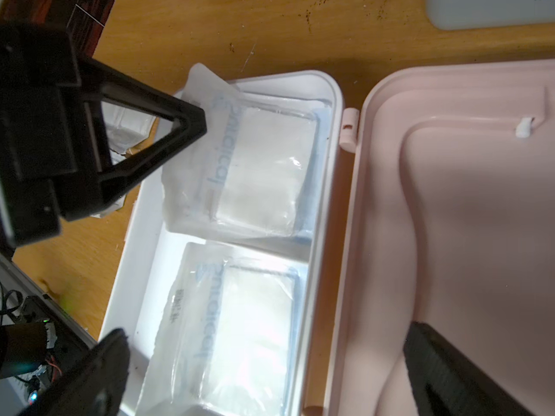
On which side, left or right, of the fingers is the white divided tray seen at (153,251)? Reply in plain English.
=> With respect to the fingers, the white divided tray is located on the left.
How far left or right should I steer the arm to line up with the lid? Reply in plain English.
=> To line the gripper up with the lid, it needs to move 12 centimeters right.
Approach-axis distance from fingertips to the lid, please. Reply in plain English.
=> Along the gripper's pointing direction, the lid lies ahead of the fingertips by 5 centimeters.
Measured only along the gripper's pointing direction, how far away from the fingertips is the white divided tray? Reply in plain English.
=> The approach-axis offset between the TCP and the white divided tray is 13 centimeters.
